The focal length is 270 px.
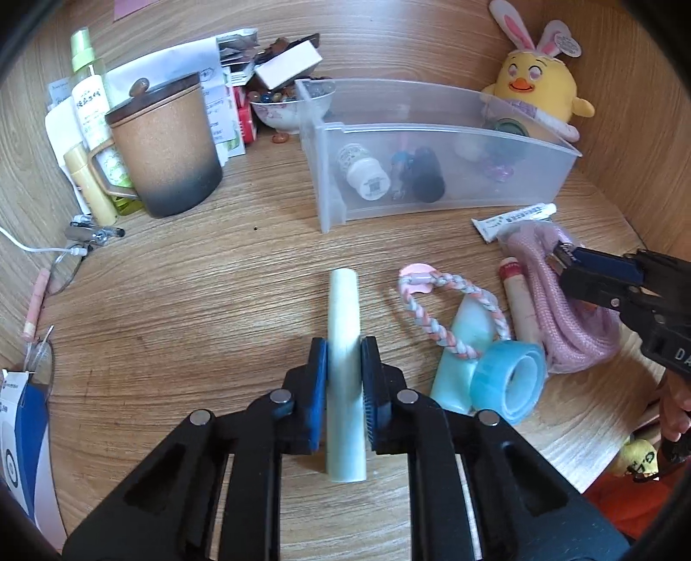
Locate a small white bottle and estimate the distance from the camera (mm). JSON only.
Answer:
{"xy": [367, 179], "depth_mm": 156}

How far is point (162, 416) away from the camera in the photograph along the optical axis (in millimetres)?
101

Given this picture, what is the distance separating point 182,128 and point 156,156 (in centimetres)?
2.9

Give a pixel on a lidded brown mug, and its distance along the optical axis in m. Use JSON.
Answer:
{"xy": [169, 147], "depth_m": 0.150}

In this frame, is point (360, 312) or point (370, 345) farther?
point (360, 312)

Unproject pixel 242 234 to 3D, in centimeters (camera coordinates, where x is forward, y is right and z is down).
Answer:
(18.1, -7.4, -3.2)

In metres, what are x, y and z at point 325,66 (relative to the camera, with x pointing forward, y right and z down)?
(0.285, -0.026, -0.299)

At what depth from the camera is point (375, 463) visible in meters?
0.095

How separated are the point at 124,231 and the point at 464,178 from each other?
11.90 inches

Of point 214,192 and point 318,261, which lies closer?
point 318,261

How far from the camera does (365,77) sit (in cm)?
30.9

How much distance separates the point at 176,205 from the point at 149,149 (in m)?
0.058

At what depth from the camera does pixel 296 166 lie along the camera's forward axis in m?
0.239

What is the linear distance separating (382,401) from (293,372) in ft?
0.123

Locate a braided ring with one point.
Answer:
[445,311]

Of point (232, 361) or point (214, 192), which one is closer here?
point (232, 361)

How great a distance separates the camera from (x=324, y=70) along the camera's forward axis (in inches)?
11.35

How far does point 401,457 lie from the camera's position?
96mm

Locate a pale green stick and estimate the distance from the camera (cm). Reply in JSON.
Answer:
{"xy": [344, 319], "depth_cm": 12.5}

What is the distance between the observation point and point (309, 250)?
171mm

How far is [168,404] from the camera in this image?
106 mm

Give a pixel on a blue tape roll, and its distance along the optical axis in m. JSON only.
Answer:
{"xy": [510, 384], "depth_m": 0.095}

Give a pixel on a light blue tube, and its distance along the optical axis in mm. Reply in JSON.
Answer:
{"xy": [455, 379], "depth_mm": 104}
